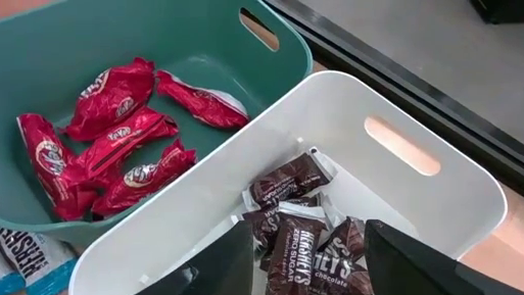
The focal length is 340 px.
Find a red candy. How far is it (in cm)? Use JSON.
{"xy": [211, 105], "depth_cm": 26.0}
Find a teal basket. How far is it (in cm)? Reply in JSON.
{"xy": [37, 55], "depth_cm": 22.2}
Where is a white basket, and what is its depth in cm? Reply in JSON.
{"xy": [445, 207], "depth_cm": 21.0}
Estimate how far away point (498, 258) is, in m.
0.26
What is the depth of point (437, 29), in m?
1.79
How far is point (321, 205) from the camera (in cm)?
23.7
